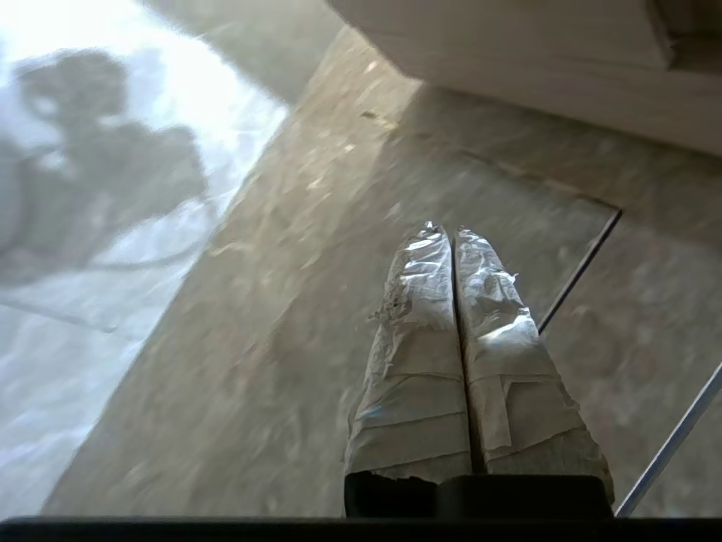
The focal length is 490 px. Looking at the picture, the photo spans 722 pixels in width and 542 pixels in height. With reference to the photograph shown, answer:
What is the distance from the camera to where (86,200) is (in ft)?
1.767

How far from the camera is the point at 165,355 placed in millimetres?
587

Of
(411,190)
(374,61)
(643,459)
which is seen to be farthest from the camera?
(374,61)

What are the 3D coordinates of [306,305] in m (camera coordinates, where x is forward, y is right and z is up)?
(0.421, -0.046, -0.029)

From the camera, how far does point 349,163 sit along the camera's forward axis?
45.1 cm

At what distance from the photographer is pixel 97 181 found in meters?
0.537

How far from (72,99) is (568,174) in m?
0.471

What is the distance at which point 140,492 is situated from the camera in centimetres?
51.7

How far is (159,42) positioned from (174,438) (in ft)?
1.319

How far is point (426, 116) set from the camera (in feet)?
1.304

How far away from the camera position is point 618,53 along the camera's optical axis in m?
0.200

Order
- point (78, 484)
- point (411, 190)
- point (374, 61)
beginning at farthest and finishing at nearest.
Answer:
1. point (78, 484)
2. point (374, 61)
3. point (411, 190)

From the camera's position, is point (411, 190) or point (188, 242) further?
point (188, 242)

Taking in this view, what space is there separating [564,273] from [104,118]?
18.82 inches

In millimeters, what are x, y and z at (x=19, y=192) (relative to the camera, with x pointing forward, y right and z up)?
(508, -335, 77)

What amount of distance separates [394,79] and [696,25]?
31.0cm

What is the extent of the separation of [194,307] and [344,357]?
0.913ft

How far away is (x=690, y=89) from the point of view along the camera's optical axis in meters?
0.191

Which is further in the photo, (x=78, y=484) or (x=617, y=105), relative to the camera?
(x=78, y=484)

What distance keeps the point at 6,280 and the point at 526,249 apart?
0.529m

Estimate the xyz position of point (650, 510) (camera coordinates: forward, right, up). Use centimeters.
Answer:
(19.8, 12.6, -10.5)

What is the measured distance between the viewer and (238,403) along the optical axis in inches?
17.60
